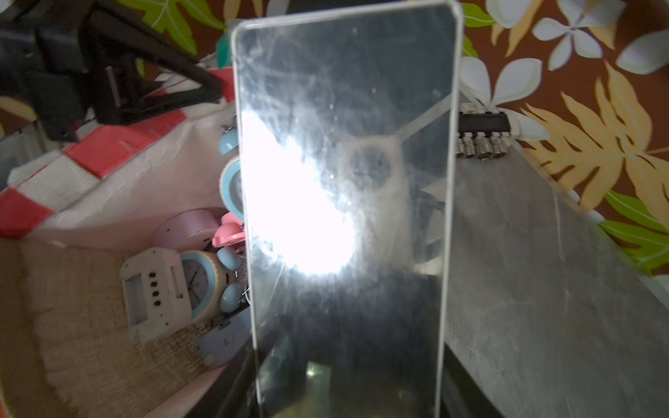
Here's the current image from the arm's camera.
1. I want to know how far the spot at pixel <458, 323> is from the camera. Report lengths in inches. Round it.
15
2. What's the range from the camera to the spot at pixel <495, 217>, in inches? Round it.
16
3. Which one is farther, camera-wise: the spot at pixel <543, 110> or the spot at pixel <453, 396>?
spot at pixel <543, 110>
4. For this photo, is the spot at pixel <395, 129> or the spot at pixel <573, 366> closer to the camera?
spot at pixel <395, 129>
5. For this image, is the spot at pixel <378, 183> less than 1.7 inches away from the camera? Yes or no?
no
